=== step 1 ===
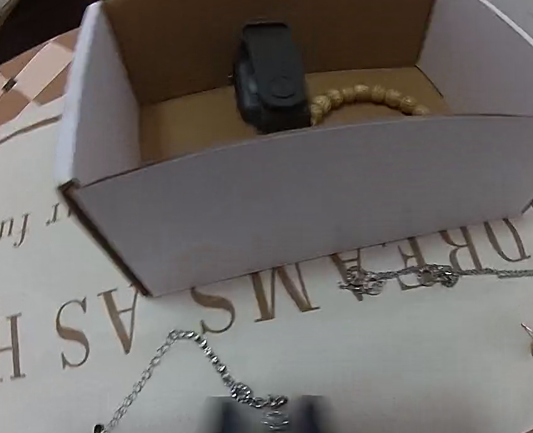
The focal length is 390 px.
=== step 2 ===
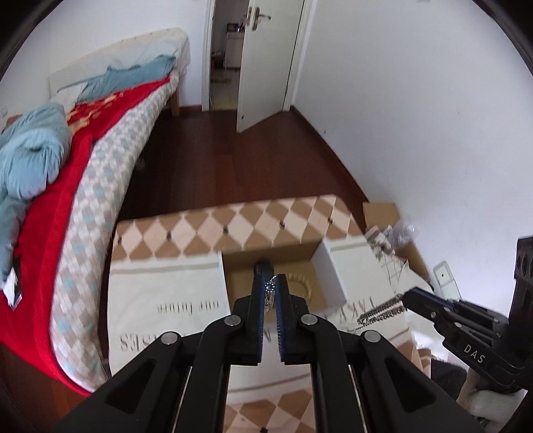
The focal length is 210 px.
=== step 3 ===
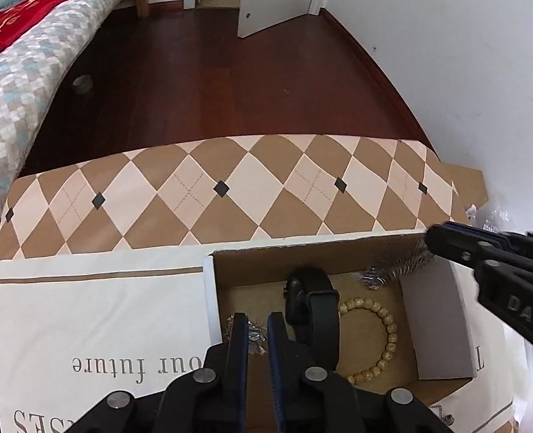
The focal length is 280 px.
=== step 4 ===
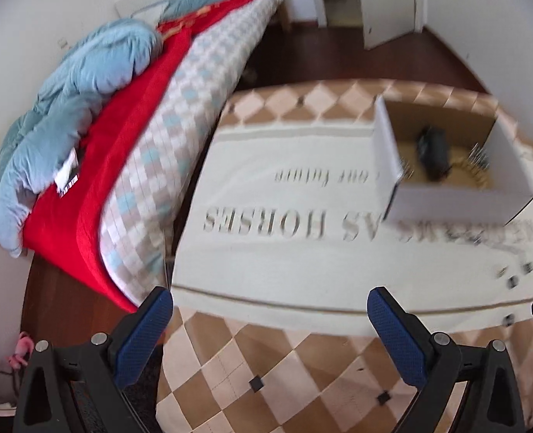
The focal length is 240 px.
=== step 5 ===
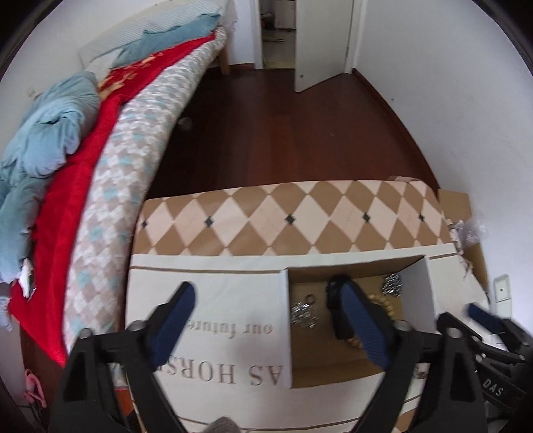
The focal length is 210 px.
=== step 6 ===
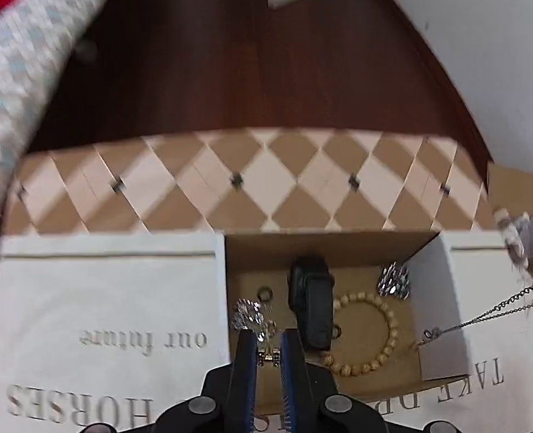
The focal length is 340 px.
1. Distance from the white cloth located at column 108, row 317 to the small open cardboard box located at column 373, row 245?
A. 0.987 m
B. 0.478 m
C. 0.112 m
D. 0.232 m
D.
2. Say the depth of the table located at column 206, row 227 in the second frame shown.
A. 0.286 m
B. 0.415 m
B.
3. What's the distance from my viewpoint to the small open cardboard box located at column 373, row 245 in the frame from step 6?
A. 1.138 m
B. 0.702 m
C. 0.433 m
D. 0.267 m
D.
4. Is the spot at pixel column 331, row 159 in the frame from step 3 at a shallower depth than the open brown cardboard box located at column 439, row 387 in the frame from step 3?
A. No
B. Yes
A.
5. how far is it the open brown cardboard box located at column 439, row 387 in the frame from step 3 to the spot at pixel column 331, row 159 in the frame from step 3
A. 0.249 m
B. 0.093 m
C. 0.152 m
A.
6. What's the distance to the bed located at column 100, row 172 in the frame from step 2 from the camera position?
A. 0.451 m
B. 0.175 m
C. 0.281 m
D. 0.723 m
A.
